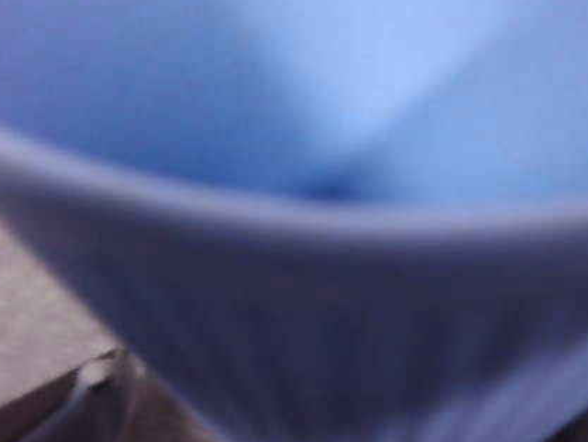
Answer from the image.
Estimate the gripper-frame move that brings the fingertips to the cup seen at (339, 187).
Left by 0.1 inches; up by 1.2 inches; forward by 1.1 inches.
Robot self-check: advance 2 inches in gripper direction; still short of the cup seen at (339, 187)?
Nope.
